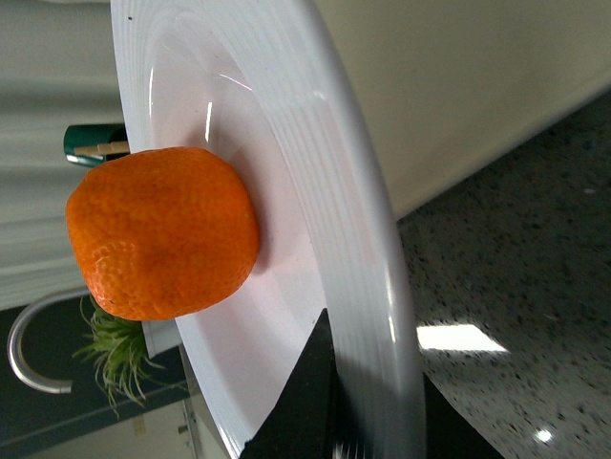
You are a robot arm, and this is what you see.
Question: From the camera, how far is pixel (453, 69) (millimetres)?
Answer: I'd say 126 millimetres.

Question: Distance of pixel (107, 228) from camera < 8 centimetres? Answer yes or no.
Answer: No.

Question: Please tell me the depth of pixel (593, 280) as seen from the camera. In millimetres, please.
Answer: Estimated at 109 millimetres.

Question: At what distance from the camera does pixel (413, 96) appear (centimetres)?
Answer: Its depth is about 14.4 centimetres.

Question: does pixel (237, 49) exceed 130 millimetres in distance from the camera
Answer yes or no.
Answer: No.

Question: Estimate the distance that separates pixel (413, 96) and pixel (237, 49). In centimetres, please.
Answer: Somewhere around 9.1 centimetres.

